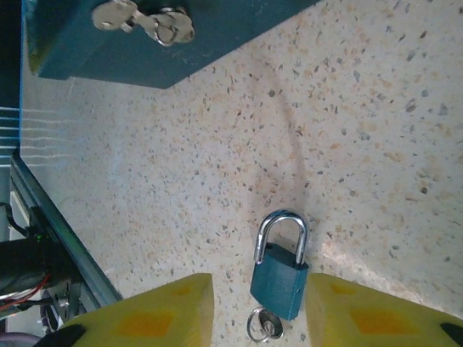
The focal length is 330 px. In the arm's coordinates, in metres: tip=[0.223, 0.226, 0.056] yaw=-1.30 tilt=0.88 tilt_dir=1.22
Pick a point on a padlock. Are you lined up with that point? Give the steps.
Padlock: pixel (280, 272)
Going straight down, the gripper lands at: (347, 256)
Gap right in the image ~ -0.027 m
Gap up in the image ~ -0.010 m
Image right, in the arm's axes = (cos(yaw), sin(yaw)) = (cos(-1.30), sin(-1.30)) = (0.267, -0.964)
Image up, in the arm's axes = (-sin(yaw), cos(yaw)) = (0.964, 0.267)
Move = gap right * image right + gap up * image up = -0.027 * (0.267, -0.964) + (-0.010) * (0.964, 0.267) = (-0.017, 0.023) m
Target = tip + move = (0.223, 0.226) + (-0.017, 0.023) = (0.206, 0.249) m
Distance to move = sqrt((-0.017)**2 + 0.023**2) = 0.029 m
Lined up (within 0.02 m)? 0.029 >= 0.02, so no
